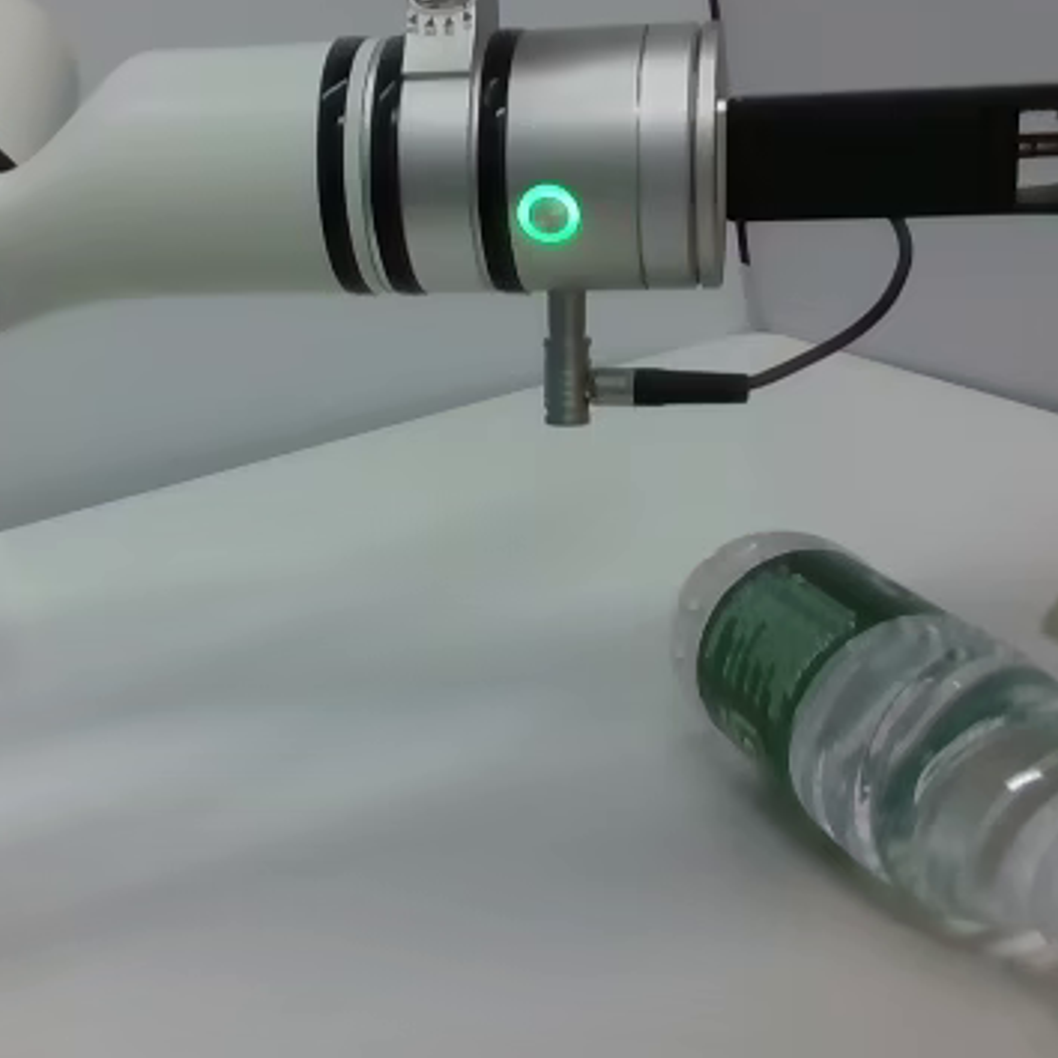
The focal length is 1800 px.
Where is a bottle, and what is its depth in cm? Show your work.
Location: (925, 742)
Edge pixels: (876, 876), (1022, 657)
Size in the image = √((1022 - 876)² + (876 - 657)²) = 263 px
Actual size ≈ 5.9 cm
Distance = focal length × actual size / size in the image = 1800 × 5.9 / 263 = 40.4 cm
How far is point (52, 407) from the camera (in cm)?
84.9
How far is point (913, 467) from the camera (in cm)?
70.3
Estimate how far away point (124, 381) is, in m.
0.856
